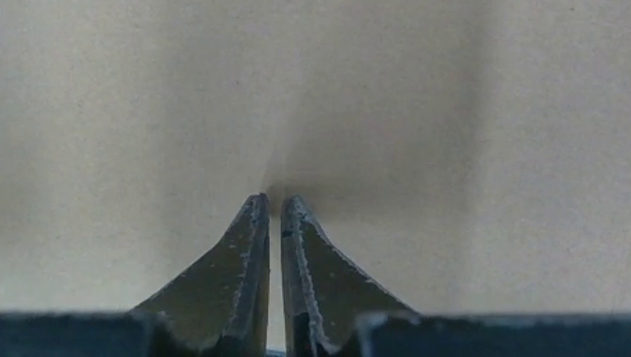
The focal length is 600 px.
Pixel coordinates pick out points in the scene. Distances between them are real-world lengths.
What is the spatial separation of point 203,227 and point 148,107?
3.5 cm

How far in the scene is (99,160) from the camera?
15.8 cm

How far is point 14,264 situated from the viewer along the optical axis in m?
0.17

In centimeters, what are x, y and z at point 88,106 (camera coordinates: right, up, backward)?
(-6.0, 1.9, -15.5)

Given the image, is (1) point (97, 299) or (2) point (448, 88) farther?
(1) point (97, 299)

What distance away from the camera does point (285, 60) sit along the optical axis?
0.14 meters

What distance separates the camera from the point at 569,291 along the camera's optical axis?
152 mm

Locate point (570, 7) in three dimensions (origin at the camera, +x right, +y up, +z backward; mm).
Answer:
(57, 38, -134)

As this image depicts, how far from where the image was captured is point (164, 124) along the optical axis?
0.15m

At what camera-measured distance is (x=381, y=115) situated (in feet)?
0.48

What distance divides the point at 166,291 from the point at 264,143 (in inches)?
2.71

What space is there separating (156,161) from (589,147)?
0.11 meters

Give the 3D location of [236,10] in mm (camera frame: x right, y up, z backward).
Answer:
(-19, 41, -143)

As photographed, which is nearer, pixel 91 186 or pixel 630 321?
pixel 630 321

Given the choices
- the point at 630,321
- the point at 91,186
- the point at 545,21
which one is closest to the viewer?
the point at 630,321

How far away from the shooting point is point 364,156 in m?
0.15

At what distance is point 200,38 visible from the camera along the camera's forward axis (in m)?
0.15

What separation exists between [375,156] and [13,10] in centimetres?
10.2

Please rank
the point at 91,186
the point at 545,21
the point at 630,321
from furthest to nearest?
the point at 91,186 → the point at 545,21 → the point at 630,321

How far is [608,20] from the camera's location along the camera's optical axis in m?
0.13

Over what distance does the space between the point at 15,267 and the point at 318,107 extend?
0.10 meters

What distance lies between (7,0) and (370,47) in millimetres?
95
